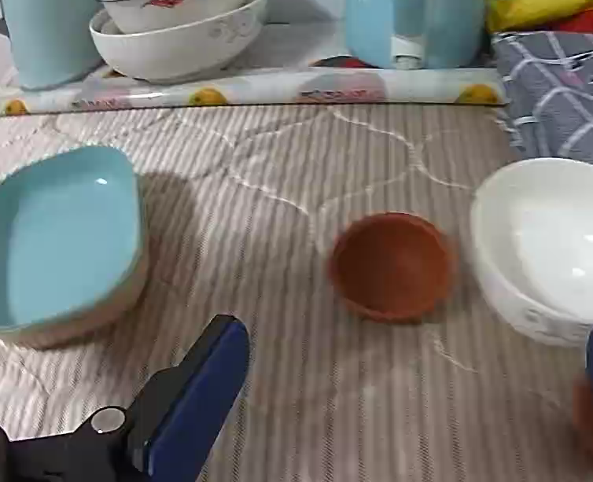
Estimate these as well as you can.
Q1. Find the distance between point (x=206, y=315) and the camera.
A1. It's roughly 29.7 centimeters from the lens.

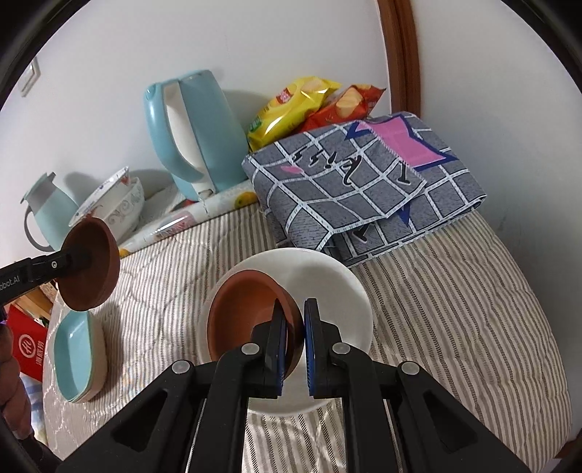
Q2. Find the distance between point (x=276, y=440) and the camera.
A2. It's roughly 13.2 centimeters from the lens.

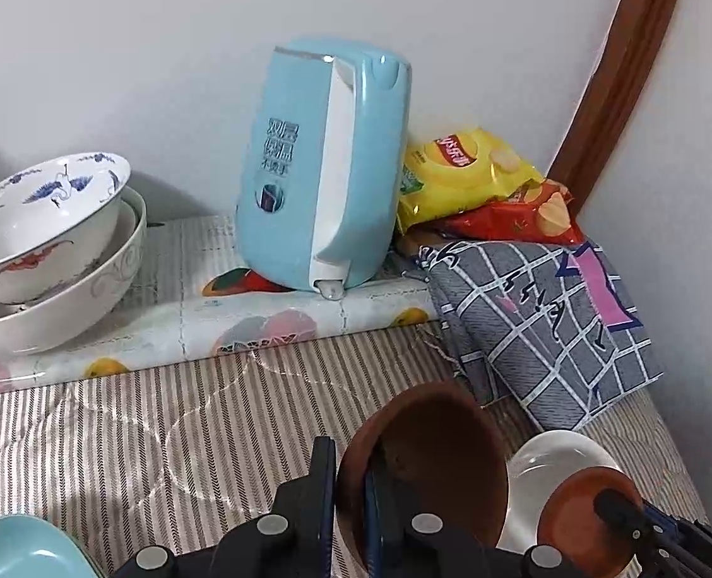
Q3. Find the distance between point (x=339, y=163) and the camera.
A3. It's roughly 24.0 centimeters from the lens.

